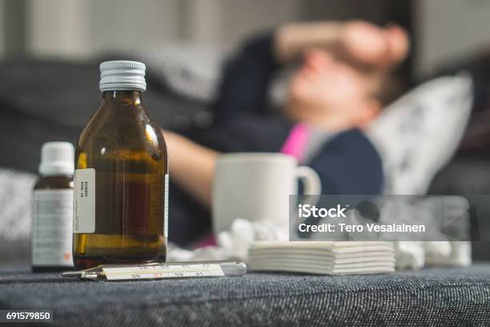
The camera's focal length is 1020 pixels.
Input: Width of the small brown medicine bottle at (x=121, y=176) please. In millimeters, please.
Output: 61
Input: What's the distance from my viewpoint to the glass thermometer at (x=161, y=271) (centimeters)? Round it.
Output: 64
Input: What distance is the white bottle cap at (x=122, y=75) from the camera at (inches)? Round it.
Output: 27
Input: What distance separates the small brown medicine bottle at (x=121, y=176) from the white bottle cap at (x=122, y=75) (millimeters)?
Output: 70
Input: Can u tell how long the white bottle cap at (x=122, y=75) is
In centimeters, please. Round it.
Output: 3
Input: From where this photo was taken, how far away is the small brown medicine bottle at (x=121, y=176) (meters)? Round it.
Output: 0.66
